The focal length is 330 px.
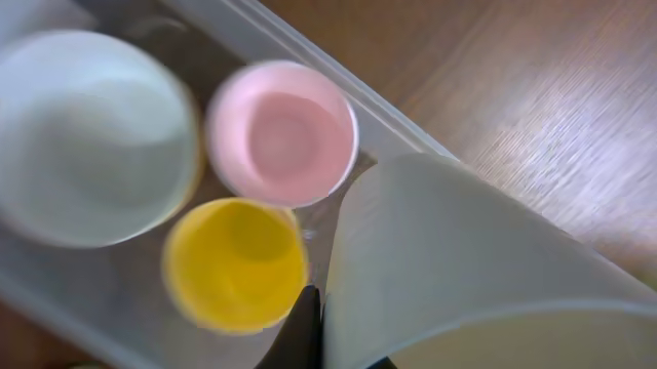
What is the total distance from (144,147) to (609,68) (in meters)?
0.38

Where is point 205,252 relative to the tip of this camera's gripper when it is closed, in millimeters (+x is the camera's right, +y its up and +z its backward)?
(-79, -10, -118)

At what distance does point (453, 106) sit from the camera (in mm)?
278

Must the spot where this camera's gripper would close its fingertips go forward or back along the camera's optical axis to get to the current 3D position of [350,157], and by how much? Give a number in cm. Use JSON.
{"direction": "forward", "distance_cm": 8.7}

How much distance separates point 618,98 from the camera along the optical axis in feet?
0.94

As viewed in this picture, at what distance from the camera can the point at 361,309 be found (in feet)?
0.24

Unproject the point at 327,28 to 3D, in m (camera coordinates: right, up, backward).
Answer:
(-0.002, 0.126, -0.266)

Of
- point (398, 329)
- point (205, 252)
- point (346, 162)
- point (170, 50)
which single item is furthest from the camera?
point (170, 50)

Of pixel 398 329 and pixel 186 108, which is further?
pixel 186 108

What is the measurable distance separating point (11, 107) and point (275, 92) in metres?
0.15

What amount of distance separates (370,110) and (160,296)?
232 millimetres

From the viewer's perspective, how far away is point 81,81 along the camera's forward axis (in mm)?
197

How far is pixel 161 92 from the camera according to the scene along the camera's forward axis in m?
0.20

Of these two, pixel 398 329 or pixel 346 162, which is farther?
pixel 346 162

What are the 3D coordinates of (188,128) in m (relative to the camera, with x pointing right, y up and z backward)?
(-0.087, 0.034, -0.202)

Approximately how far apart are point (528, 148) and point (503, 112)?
0.126 feet

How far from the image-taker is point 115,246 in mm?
269

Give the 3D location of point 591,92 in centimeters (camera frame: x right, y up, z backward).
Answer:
(22.6, 8.0, -28.6)

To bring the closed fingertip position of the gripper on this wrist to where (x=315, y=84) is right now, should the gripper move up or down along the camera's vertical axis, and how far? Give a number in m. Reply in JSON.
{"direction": "up", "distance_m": 0.088}

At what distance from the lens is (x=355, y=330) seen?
6.5 cm

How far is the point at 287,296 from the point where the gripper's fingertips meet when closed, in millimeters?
122

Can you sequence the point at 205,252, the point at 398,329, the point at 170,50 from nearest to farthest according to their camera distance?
the point at 398,329 < the point at 205,252 < the point at 170,50

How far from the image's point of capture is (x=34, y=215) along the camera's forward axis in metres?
0.19

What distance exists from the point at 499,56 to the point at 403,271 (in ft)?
0.88

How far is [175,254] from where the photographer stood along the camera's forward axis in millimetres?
195

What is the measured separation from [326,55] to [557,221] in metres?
0.25

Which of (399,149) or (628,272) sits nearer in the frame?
(399,149)
